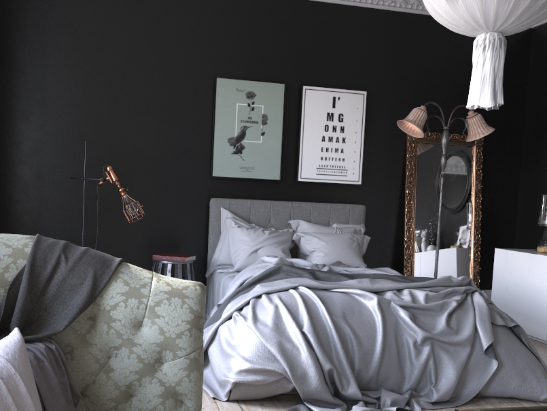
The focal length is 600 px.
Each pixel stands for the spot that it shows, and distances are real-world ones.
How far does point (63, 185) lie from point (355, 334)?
363cm

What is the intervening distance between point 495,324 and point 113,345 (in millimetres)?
3056

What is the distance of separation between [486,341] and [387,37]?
4068 millimetres

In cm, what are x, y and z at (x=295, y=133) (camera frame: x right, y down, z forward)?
(25, -80, 682)

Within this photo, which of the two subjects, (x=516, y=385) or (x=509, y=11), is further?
(x=516, y=385)

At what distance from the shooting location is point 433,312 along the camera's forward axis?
4326 millimetres

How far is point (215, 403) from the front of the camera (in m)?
3.80

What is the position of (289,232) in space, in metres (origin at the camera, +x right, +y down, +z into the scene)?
(0.17, 0.28, 6.37)

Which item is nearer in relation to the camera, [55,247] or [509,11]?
[55,247]

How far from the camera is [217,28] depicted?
6.56 meters

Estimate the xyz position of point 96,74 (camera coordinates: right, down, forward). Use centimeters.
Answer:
(-183, -135, 624)

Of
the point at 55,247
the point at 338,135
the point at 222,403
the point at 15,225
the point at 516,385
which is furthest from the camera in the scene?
the point at 338,135

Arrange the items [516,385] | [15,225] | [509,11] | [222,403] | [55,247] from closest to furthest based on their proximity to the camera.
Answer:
[55,247]
[509,11]
[222,403]
[516,385]
[15,225]

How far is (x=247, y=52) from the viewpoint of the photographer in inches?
262

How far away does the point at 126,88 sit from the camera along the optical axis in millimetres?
6322

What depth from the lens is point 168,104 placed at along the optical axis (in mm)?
6441

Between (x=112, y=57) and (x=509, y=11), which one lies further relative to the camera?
(x=112, y=57)

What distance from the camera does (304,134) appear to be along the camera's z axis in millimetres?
6794

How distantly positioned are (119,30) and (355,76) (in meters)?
2.64

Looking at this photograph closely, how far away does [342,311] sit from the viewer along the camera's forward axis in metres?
4.15

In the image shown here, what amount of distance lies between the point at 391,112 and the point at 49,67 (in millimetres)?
3787

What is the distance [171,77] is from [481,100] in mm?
3958

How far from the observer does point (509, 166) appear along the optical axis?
7.54 metres
